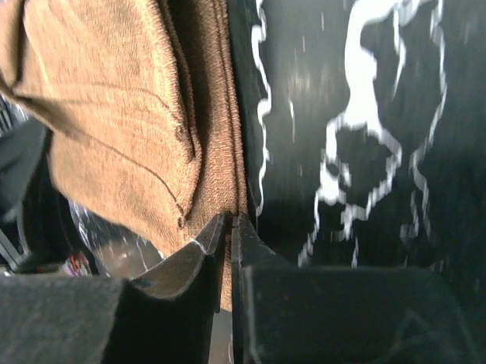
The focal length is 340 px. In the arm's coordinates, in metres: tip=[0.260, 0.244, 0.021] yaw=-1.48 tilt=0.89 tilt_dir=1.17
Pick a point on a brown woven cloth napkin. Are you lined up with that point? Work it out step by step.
Brown woven cloth napkin: at (108, 60)
Going straight down, the gripper lands at: (240, 214)
Offset right in the image ≈ -0.074 m
Offset up in the image ≈ 0.061 m
Image right, in the arm's axes = (cos(yaw), sin(yaw)) = (cos(-1.48), sin(-1.48)) = (0.091, -0.996)
Image up, in the arm's axes = (-sin(yaw), cos(yaw)) = (0.996, 0.091)
Move = offset right * image right + offset up * image up = -0.074 * (0.091, -0.996) + 0.061 * (0.996, 0.091) = (0.054, 0.079) m
New position = tip + move = (0.260, 0.244) + (0.054, 0.079) = (0.314, 0.323) m
Distance to move = sqrt(0.054^2 + 0.079^2) = 0.096 m
Lined up (within 0.02 m)? 0.096 >= 0.02, so no
